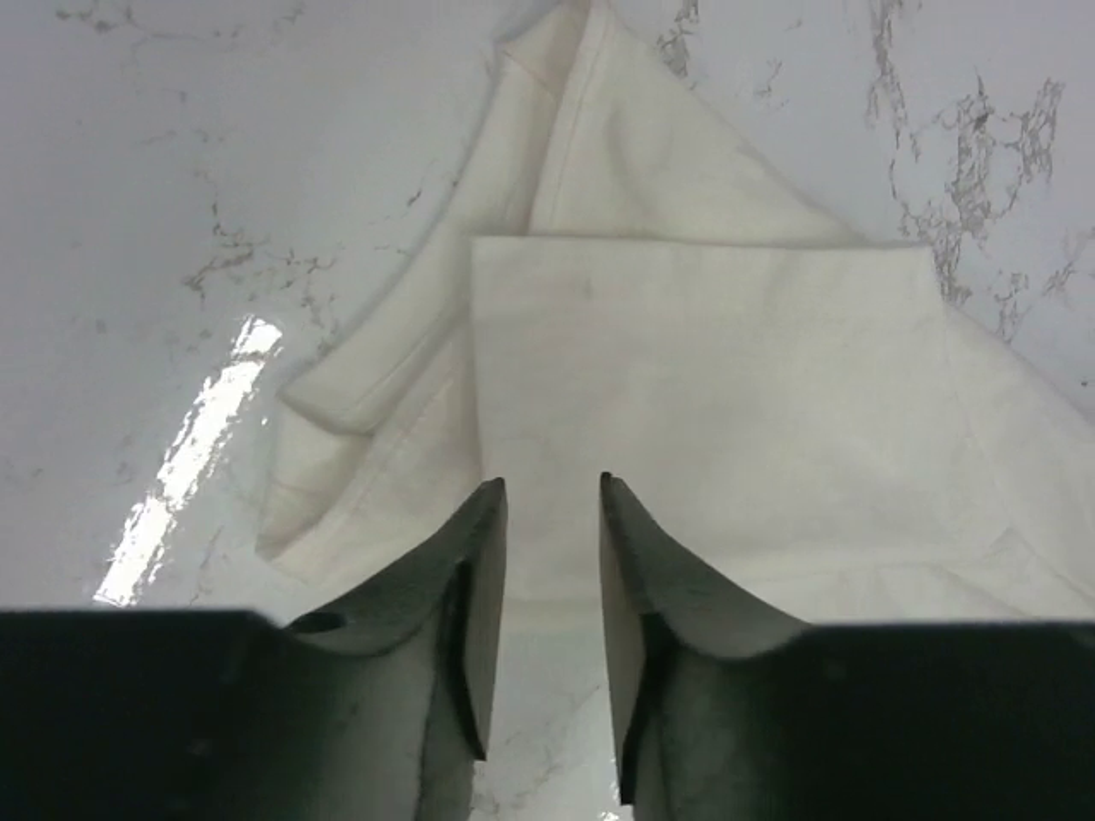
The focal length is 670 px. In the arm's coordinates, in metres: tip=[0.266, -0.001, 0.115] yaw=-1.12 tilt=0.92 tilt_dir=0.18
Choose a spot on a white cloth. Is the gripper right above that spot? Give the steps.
White cloth: pixel (681, 329)
Spot straight below the gripper: (465, 465)
Gap right in the image ≈ 0.085 m
Gap up in the image ≈ 0.051 m
Image right, in the arm's axes = (cos(yaw), sin(yaw)) = (cos(-1.12), sin(-1.12)) = (0.436, -0.900)
Image up, in the arm's axes = (-sin(yaw), cos(yaw)) = (0.900, 0.436)
Move = gap right * image right + gap up * image up = 0.085 * (0.436, -0.900) + 0.051 * (0.900, 0.436) = (0.083, -0.054) m
New position = tip + move = (0.266, -0.001) + (0.083, -0.054) = (0.349, -0.055) m
Distance to move = sqrt(0.083^2 + (-0.054)^2) = 0.099 m
Lined up (within 0.02 m)? 0.099 >= 0.02, so no
